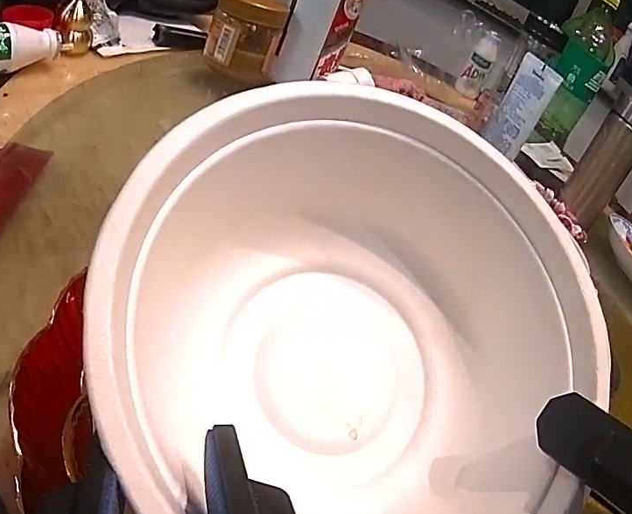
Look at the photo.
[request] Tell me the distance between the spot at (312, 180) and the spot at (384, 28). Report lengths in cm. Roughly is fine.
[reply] My estimate is 168 cm.
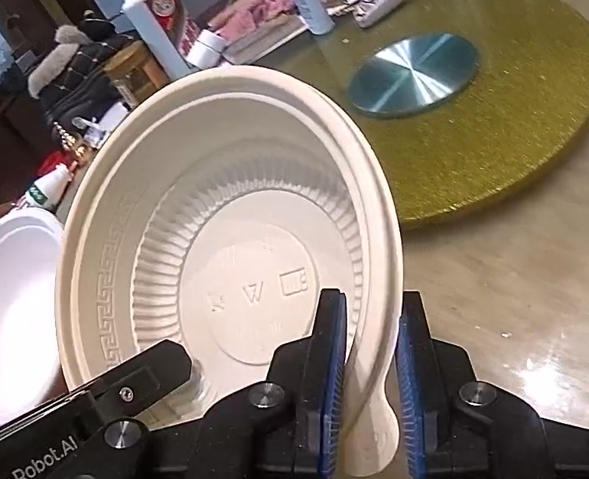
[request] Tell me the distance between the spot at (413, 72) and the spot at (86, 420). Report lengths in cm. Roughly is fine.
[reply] My estimate is 37 cm.
